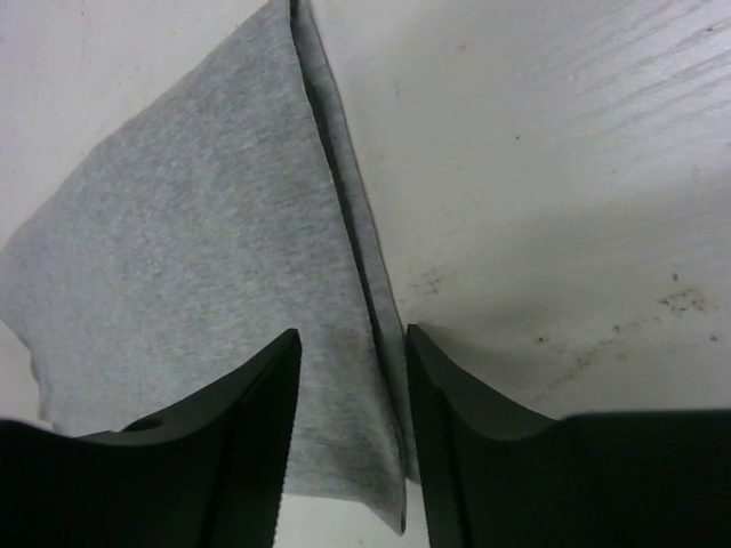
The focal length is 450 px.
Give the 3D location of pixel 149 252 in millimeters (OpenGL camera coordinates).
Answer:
(-115, 13, -236)

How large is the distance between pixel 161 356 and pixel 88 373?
12.6cm

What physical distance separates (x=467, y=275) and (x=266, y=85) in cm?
9.9

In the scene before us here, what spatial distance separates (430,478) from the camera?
85 mm

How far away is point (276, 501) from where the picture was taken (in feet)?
0.337

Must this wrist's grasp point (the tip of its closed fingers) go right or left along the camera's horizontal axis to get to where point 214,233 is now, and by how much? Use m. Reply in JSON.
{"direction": "left", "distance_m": 0.063}

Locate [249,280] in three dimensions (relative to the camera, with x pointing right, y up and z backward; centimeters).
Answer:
(-5.0, -0.1, -19.1)

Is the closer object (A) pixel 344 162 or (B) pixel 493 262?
(B) pixel 493 262

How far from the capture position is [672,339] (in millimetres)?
105

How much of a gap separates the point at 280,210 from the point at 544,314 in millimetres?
101

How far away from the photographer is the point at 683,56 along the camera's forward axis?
0.303ft

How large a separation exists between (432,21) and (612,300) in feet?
0.291

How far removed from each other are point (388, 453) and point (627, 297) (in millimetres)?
98

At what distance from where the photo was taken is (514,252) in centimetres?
12.3

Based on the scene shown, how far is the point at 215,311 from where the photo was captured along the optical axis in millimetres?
211

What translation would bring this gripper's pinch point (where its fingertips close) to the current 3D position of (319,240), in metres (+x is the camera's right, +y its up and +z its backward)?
(-0.012, 0.033, -0.014)

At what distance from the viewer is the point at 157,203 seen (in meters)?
0.221

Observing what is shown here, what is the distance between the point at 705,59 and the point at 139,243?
0.244 meters

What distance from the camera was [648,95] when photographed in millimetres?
97

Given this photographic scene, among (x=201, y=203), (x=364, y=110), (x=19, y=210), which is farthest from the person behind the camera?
(x=19, y=210)

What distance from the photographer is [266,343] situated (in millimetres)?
194

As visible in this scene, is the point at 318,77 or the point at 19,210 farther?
the point at 19,210

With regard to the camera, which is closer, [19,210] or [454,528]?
[454,528]

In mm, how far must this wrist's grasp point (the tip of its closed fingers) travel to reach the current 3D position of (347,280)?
21

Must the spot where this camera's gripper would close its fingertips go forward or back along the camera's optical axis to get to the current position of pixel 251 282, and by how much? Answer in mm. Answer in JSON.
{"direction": "forward", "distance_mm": 42}

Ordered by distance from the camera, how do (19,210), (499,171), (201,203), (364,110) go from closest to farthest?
(499,171) → (364,110) → (201,203) → (19,210)

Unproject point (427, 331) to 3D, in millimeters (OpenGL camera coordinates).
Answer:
(20, -17, -146)
